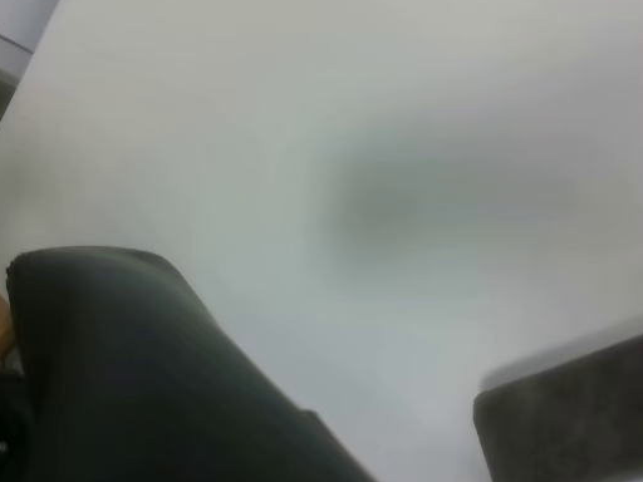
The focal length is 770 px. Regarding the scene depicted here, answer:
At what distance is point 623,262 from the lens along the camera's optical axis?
0.360 metres

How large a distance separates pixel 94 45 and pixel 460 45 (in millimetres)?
364

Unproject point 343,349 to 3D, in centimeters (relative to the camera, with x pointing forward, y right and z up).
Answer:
(44.8, 1.3, -6.4)

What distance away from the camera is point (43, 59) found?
0.730 metres

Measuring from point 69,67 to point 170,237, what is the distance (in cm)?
22.7

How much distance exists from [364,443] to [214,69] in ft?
0.993

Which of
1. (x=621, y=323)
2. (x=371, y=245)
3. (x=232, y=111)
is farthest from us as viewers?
(x=232, y=111)

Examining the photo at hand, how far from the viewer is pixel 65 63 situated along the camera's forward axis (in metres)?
0.703

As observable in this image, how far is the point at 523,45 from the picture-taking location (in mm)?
429

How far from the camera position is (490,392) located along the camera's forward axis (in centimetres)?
38.0

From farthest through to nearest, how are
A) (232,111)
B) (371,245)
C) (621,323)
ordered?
(232,111) > (371,245) > (621,323)

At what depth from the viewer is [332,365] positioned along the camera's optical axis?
0.450 metres

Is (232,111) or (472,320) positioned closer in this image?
(472,320)

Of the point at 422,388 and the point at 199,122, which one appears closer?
the point at 422,388

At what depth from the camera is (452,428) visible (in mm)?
391

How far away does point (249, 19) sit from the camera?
571 millimetres

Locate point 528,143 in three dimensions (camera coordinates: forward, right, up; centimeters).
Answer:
(41.0, 10.9, 5.1)

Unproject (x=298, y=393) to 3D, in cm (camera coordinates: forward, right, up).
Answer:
(46.0, -1.4, -9.2)

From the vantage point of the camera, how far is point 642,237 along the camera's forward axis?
1.175ft

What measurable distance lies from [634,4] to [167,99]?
1.130 ft

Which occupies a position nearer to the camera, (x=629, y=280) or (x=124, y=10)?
(x=629, y=280)

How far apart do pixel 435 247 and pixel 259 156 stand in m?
0.161

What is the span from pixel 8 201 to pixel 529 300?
524mm
